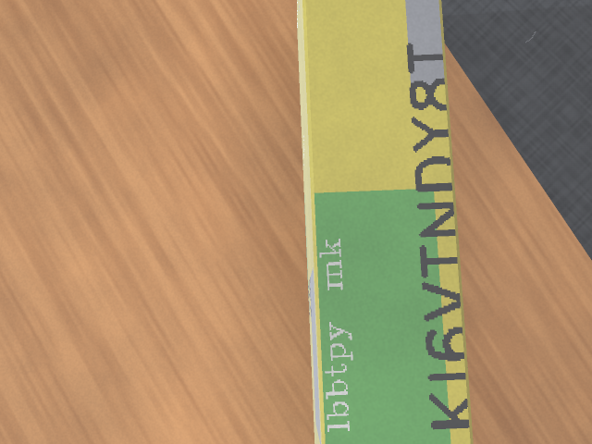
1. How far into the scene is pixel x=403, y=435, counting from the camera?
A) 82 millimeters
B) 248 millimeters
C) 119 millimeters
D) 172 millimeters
D
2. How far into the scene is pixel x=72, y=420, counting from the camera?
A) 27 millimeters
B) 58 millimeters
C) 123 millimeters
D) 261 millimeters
D
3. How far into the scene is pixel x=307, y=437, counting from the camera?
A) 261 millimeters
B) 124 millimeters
A
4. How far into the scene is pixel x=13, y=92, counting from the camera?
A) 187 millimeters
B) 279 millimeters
B
